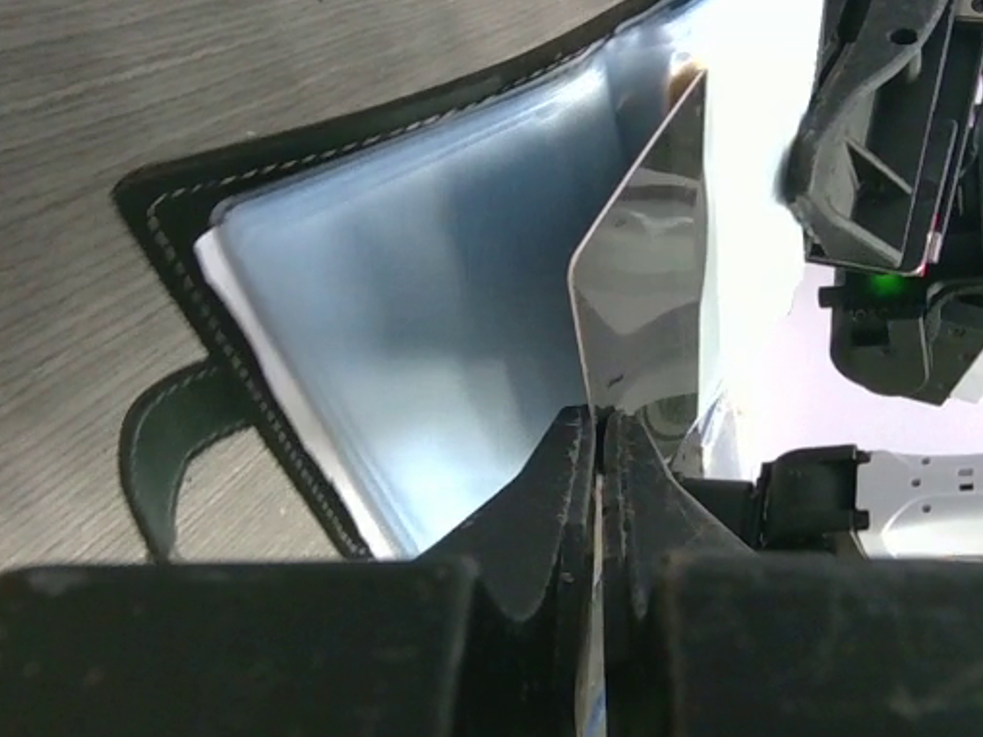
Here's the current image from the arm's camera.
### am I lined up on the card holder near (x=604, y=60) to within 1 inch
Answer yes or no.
no

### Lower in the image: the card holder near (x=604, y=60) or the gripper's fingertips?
the gripper's fingertips

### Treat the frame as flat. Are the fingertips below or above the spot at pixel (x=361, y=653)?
above

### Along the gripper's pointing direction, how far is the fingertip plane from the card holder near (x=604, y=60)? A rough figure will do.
approximately 4 centimetres

